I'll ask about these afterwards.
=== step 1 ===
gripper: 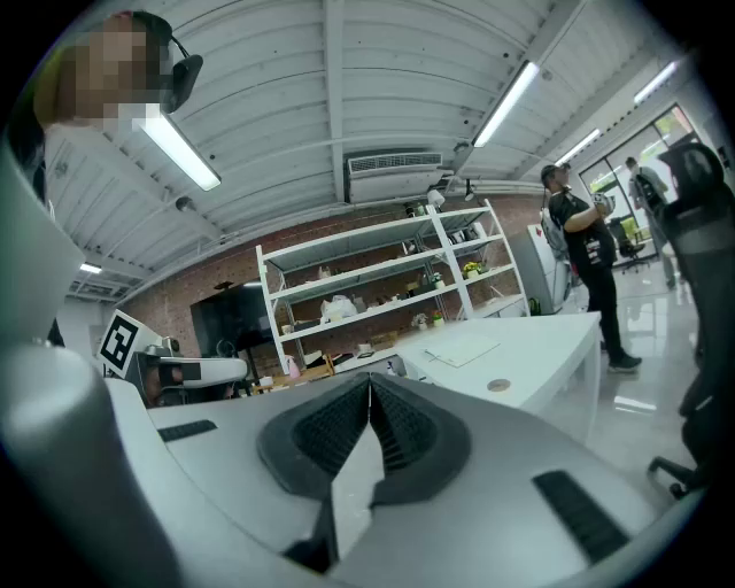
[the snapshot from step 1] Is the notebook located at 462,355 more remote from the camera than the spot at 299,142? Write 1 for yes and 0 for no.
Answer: 0
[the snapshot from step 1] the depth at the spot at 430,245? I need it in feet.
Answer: 8.3 ft
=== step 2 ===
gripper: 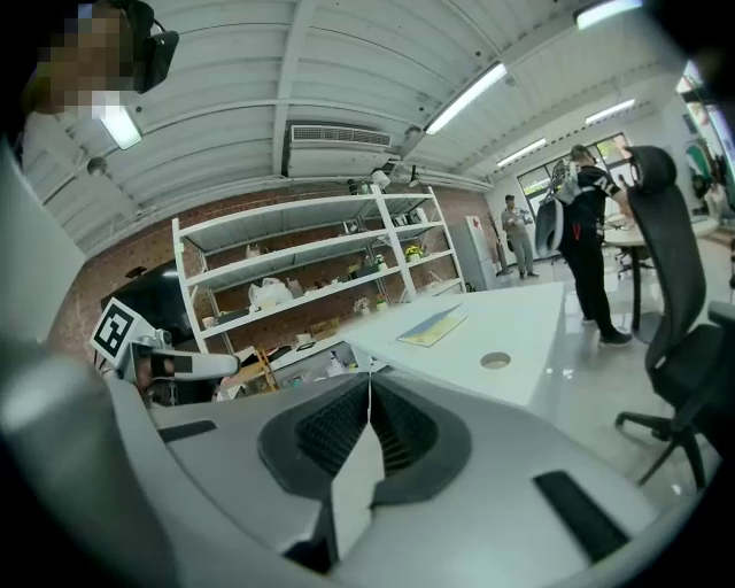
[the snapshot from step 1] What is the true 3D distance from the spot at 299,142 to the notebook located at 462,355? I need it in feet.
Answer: 7.6 ft
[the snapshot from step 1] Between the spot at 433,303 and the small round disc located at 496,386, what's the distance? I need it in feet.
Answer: 7.0 ft
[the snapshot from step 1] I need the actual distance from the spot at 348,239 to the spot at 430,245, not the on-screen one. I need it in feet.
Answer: 4.3 ft
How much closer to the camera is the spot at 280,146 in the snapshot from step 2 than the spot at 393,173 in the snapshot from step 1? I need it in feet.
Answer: 1.9 ft
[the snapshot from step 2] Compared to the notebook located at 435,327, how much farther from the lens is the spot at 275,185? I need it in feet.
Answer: 4.4 ft
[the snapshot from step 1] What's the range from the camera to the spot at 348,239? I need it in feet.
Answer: 6.2 ft
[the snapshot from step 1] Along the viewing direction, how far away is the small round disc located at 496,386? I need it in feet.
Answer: 1.1 ft
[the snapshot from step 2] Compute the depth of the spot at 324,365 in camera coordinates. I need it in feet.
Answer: 5.9 ft
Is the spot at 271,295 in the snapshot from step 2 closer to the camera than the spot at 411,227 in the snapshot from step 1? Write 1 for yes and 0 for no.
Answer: 1
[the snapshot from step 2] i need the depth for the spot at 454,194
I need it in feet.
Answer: 12.2 ft
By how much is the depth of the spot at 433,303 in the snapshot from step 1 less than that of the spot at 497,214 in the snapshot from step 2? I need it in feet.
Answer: 6.3 ft
